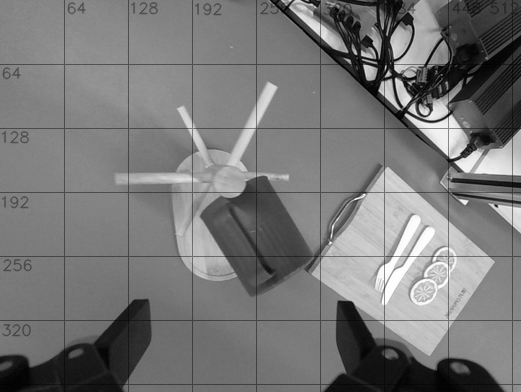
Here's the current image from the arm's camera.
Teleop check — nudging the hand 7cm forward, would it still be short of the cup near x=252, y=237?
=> Yep.
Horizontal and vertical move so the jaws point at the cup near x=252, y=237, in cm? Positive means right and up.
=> (+0.1, +1.8)
